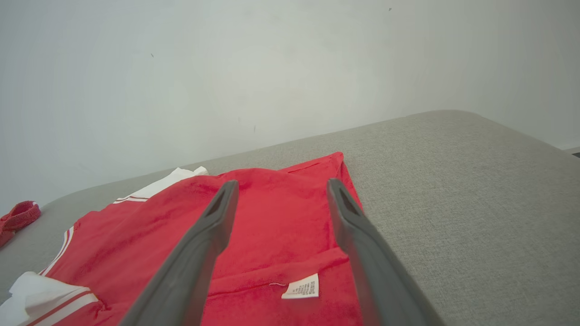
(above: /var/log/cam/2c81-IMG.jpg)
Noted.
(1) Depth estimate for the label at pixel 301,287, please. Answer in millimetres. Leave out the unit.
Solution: 171
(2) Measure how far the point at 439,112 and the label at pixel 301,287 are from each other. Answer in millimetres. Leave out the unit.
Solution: 463
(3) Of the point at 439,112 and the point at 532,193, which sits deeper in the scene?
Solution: point at 439,112
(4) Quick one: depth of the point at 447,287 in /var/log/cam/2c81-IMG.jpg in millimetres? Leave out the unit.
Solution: 163
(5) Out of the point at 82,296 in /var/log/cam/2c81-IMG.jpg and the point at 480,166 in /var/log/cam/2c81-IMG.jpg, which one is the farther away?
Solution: point at 480,166 in /var/log/cam/2c81-IMG.jpg
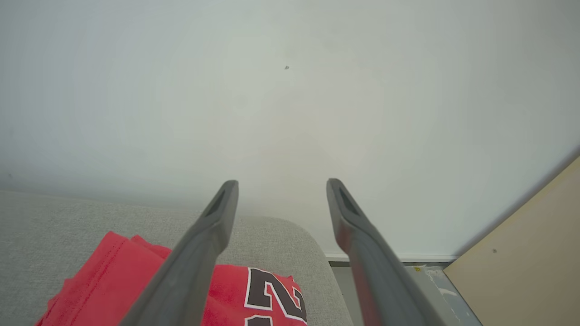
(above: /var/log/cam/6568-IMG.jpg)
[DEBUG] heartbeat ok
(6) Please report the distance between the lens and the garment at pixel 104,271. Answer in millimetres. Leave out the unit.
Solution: 175
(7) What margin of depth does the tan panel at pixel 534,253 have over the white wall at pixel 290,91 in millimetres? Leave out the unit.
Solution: 283
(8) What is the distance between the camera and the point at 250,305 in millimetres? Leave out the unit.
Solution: 201
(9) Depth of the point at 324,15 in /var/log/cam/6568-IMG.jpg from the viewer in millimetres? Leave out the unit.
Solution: 310
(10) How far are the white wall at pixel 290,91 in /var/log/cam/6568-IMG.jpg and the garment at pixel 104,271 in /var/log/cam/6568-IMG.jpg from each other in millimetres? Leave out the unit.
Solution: 324
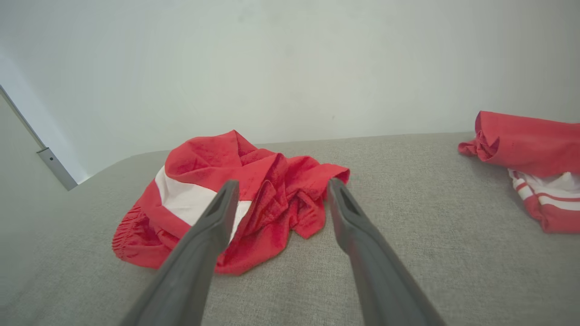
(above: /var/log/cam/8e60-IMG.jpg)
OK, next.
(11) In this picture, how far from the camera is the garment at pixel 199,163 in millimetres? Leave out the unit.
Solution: 243
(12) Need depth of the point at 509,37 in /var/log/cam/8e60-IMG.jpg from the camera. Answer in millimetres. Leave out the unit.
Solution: 388
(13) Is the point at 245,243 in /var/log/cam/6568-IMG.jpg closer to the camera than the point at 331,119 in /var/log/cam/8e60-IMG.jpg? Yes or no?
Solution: Yes.
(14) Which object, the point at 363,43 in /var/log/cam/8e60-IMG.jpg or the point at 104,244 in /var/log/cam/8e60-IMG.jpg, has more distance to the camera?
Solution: point at 363,43 in /var/log/cam/8e60-IMG.jpg
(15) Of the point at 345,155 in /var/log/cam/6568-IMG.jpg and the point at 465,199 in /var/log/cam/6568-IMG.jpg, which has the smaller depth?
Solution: point at 345,155 in /var/log/cam/6568-IMG.jpg
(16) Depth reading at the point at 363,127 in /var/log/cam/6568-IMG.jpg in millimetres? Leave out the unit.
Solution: 424
